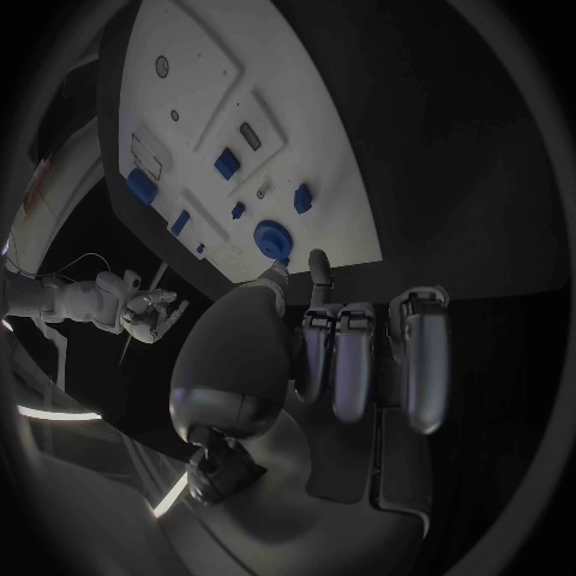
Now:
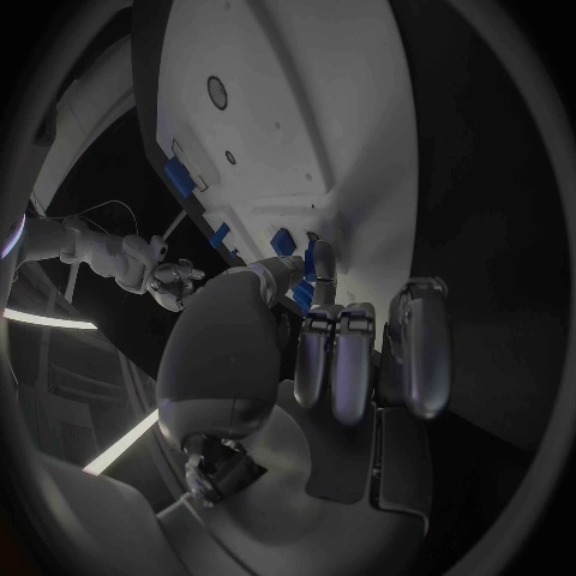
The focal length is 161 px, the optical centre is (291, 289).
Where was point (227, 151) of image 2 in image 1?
[172, 111]
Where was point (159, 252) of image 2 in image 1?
[131, 284]
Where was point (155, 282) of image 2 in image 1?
[128, 314]
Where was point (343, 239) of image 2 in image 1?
[268, 112]
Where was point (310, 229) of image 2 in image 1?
[240, 124]
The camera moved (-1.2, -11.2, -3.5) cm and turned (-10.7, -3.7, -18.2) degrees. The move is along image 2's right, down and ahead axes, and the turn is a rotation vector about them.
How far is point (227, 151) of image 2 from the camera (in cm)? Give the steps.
Match in image 1: (172, 111)
Lens distortion: too large to triangulate
Estimated depth ≈ 11.6 cm
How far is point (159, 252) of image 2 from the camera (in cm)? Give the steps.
Match in image 1: (131, 284)
Lens distortion: too large to triangulate
Estimated depth ≈ 32.3 cm
